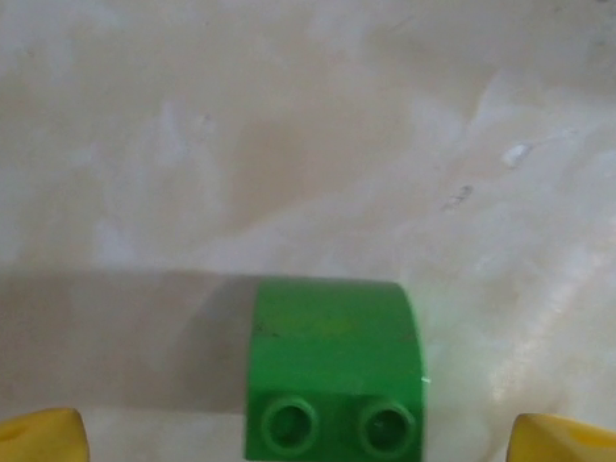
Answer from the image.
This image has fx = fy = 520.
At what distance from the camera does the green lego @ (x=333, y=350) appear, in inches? Approximately 3.6 in.
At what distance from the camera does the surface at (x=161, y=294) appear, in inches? Approximately 4.6 in.
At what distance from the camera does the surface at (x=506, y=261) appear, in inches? Approximately 4.7 in.
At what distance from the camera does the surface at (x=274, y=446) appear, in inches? Approximately 3.3 in.
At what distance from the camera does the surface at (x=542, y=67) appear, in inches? Approximately 4.9 in.
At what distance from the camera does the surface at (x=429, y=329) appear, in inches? Approximately 4.7 in.
